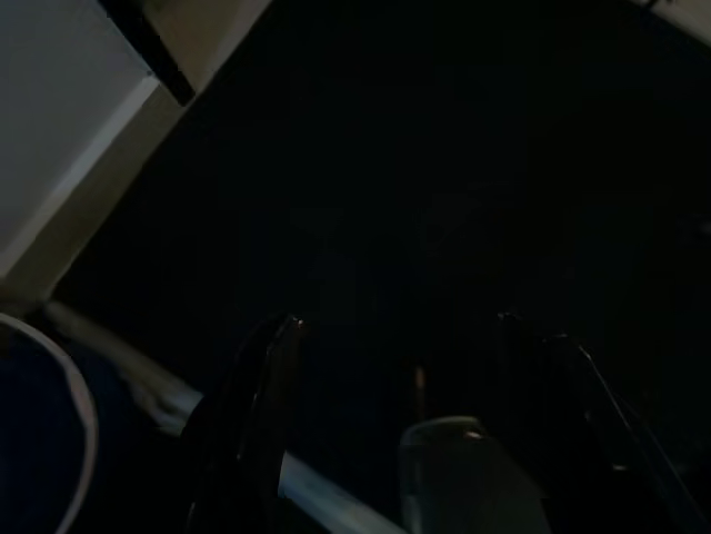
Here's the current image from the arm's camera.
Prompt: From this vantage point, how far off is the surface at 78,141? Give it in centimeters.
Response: Close to 54.9 cm.

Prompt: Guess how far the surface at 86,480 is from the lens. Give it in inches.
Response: About 17.1 in.

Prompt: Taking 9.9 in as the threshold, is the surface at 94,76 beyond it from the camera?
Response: yes

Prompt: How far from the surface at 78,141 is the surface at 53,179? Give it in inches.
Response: It comes to 2.1 in.

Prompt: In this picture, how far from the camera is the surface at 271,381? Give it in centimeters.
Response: It's roughly 8.4 cm from the lens.

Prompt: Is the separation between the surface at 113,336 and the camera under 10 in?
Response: no

